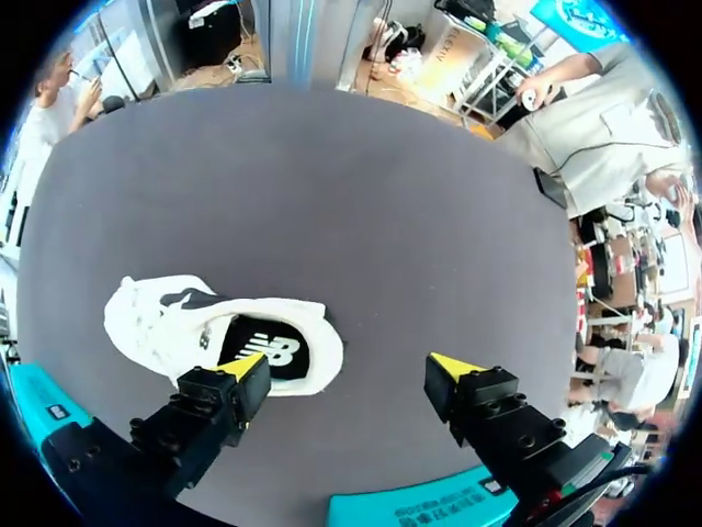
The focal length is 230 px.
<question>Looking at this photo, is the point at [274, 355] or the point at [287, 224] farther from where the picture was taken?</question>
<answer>point at [287, 224]</answer>
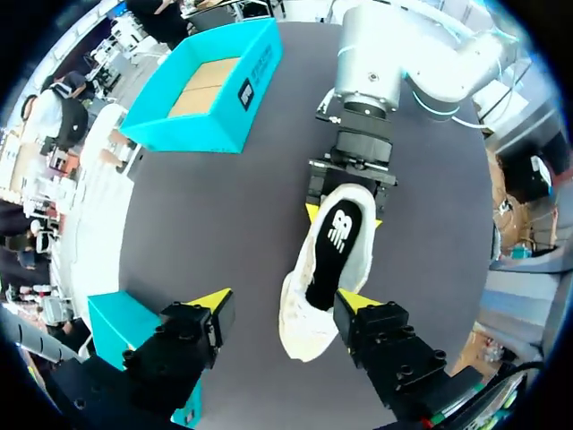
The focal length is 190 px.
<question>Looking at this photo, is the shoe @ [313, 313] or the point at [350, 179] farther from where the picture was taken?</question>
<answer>point at [350, 179]</answer>
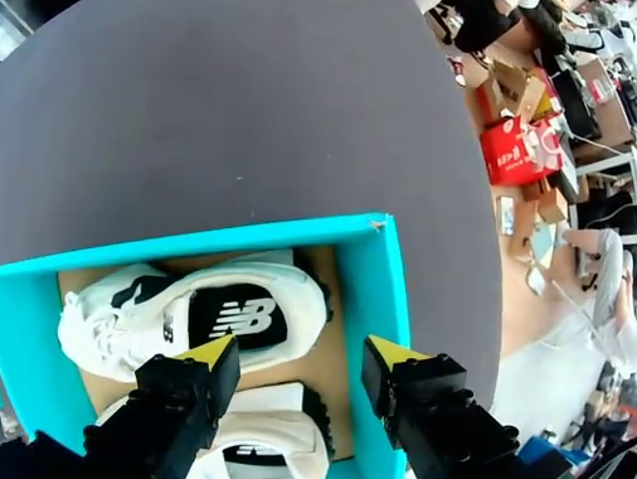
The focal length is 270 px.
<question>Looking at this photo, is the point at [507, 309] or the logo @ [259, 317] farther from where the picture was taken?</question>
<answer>point at [507, 309]</answer>
